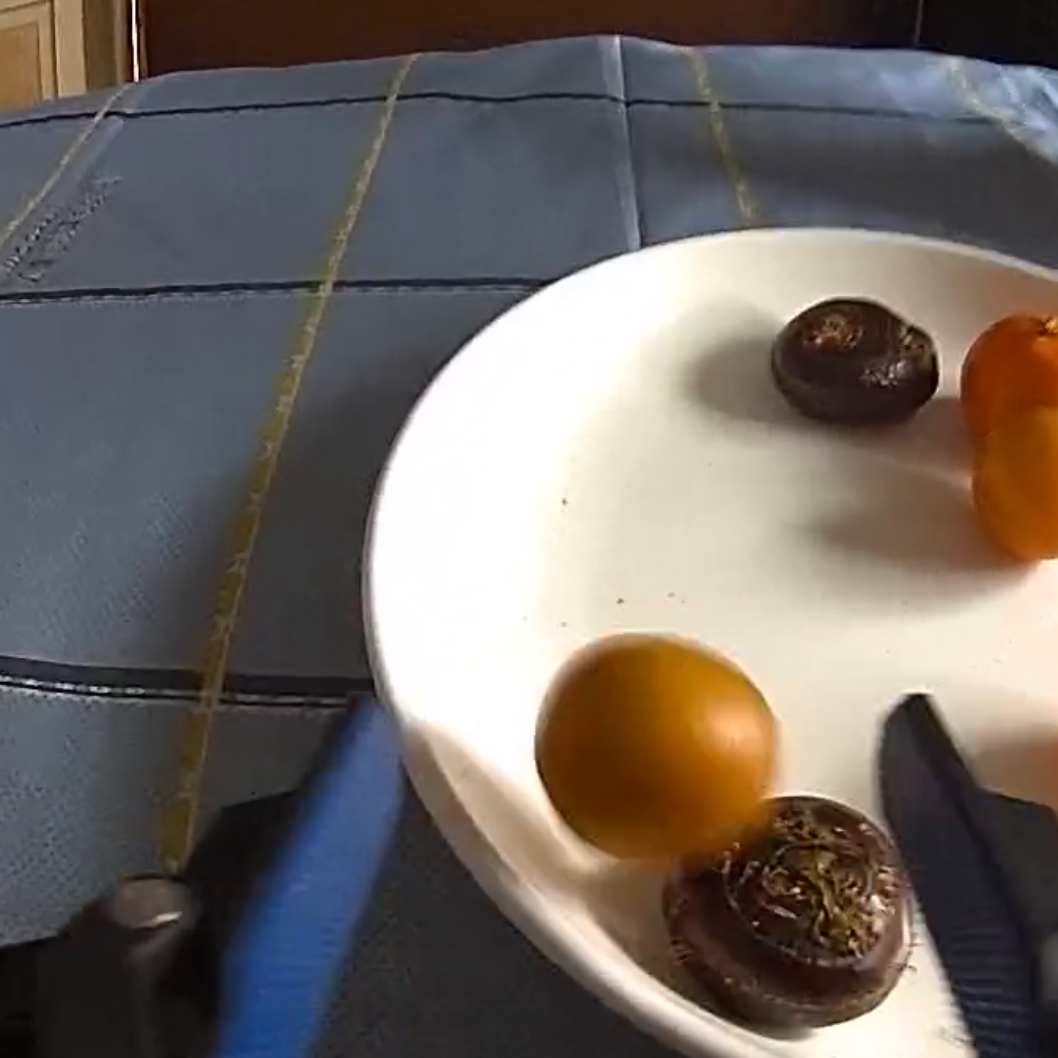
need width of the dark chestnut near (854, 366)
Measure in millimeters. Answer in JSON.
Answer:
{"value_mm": 46}
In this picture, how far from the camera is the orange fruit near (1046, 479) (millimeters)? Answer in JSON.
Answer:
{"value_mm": 214}
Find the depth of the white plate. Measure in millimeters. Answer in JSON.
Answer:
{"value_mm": 244}
